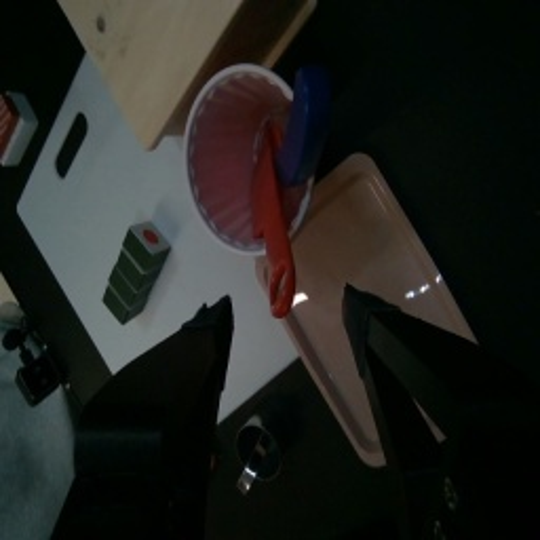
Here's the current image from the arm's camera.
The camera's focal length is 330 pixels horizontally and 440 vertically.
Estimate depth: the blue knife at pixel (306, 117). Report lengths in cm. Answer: 17.1 centimetres.
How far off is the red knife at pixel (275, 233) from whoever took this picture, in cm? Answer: 20.9 centimetres.
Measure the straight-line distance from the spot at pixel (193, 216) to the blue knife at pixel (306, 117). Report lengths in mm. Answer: 246 millimetres.
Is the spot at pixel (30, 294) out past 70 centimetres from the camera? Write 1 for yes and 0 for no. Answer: 0
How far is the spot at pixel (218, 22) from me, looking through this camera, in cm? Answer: 22.7 centimetres.
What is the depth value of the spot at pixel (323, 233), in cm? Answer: 34.0 centimetres.
